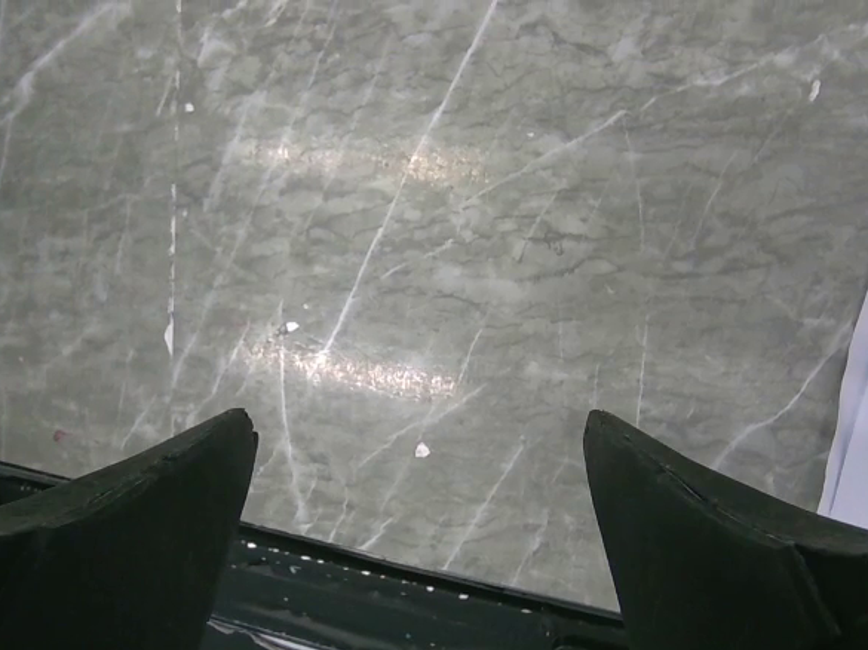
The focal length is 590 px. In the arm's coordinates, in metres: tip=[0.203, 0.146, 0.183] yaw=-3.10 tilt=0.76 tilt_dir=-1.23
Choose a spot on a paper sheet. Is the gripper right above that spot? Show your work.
Paper sheet: at (862, 474)
Where the gripper would land: (519, 339)
Offset right in the picture ~ 0.169 m
Offset up in the picture ~ -0.061 m
Picture right, in the arm's axes = (cos(yaw), sin(yaw)) = (cos(-3.10), sin(-3.10)) = (-0.999, -0.042)
Picture up, in the arm's axes = (-sin(yaw), cos(yaw)) = (0.042, -0.999)
Move = offset right * picture right + offset up * picture up = 0.169 * (-0.999, -0.042) + (-0.061) * (0.042, -0.999) = (-0.171, 0.054) m
Target = tip + move = (0.203, 0.146) + (-0.171, 0.054) = (0.032, 0.200) m
Length of the move = sqrt((-0.171)**2 + 0.054**2) = 0.179 m
Lined up (within 0.02 m)? 0.179 >= 0.02, so no
